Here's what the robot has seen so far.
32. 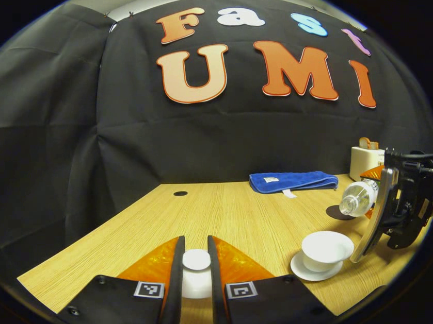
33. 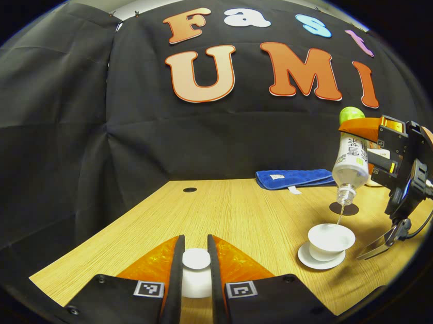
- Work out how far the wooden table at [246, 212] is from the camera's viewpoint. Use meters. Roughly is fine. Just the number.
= 0.43
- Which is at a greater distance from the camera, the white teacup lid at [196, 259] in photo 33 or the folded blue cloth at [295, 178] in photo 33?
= folded blue cloth
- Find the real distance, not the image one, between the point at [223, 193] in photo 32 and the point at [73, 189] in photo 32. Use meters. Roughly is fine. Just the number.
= 0.57
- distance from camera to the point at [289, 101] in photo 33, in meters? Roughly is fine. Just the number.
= 0.60
